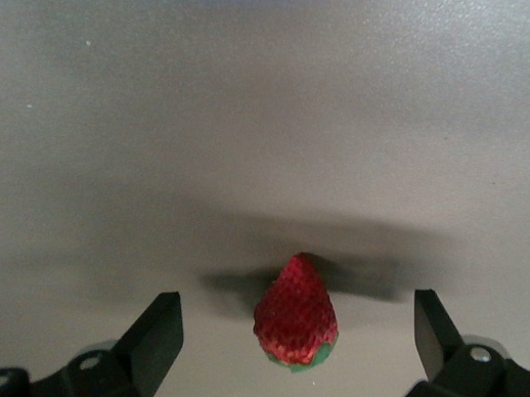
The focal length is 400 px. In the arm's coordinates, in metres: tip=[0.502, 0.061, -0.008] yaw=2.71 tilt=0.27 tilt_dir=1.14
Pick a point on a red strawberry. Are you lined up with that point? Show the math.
Red strawberry: pixel (296, 323)
Spot straight below the gripper: (298, 298)
Gap right in the image ≈ 0.001 m
Gap up in the image ≈ 0.010 m (measured parallel to the ground, though from here the point appears below the landing spot)
Image right, in the arm's axes = (cos(yaw), sin(yaw)) = (cos(2.71), sin(2.71)) = (-0.908, 0.418)
Image up, in the arm's axes = (-sin(yaw), cos(yaw)) = (-0.418, -0.908)
Move = gap right * image right + gap up * image up = 0.001 * (-0.908, 0.418) + 0.010 * (-0.418, -0.908) = (-0.005, -0.009) m
Goal = tip + move = (0.502, 0.061) + (-0.005, -0.009) = (0.497, 0.052) m
Distance to move = sqrt((-0.005)^2 + (-0.009)^2) = 0.010 m
Lined up (within 0.02 m)? 0.010 < 0.02, so yes
